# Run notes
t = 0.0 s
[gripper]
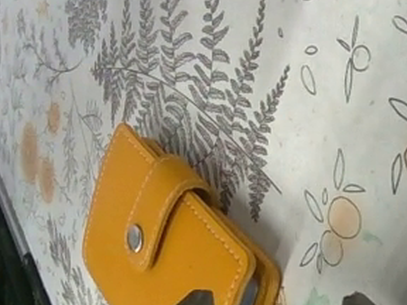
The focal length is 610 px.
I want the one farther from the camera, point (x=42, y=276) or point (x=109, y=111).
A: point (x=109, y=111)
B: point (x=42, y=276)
B
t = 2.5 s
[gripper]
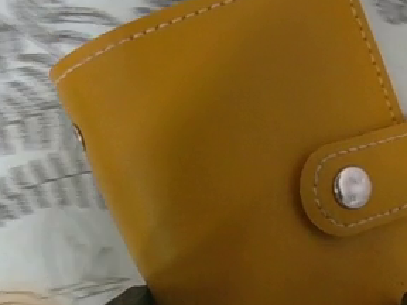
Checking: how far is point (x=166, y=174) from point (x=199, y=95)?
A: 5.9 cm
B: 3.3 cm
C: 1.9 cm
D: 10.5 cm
C
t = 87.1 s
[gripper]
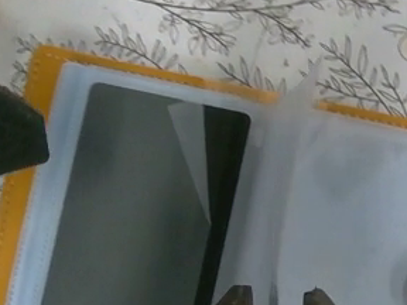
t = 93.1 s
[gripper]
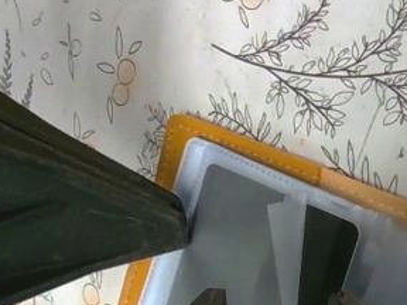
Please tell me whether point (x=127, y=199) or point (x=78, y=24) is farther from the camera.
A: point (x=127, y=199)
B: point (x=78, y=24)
B
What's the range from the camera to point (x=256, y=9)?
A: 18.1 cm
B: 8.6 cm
A
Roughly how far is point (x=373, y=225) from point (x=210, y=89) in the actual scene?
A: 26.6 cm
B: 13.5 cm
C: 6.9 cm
C
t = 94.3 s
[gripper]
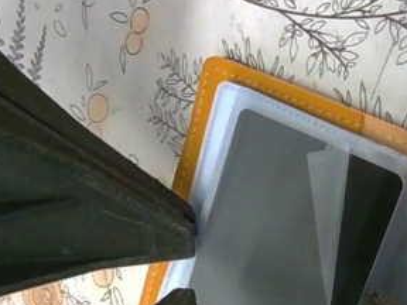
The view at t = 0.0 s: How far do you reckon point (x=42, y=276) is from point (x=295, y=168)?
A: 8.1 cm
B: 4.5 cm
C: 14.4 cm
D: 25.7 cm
D
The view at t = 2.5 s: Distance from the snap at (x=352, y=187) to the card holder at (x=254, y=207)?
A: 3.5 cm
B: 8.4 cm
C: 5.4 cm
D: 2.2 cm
D
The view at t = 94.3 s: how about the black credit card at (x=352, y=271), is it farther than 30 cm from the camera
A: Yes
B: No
B
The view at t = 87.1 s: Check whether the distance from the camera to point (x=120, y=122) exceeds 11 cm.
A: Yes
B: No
A
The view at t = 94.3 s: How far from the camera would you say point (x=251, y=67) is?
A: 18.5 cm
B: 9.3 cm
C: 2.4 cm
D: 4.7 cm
A
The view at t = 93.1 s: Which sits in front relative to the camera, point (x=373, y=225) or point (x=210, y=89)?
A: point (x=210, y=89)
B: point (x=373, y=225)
B
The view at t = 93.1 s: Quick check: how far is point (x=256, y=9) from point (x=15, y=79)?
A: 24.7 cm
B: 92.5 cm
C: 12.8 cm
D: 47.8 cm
C
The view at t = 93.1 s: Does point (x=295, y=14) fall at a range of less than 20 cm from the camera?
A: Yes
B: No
A
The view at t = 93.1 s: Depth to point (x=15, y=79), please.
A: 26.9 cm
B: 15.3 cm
A
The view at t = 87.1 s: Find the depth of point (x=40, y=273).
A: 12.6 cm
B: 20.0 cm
B
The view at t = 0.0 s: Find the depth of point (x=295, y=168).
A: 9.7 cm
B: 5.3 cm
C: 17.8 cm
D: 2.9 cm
C
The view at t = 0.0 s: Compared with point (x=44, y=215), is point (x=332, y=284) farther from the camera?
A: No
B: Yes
A
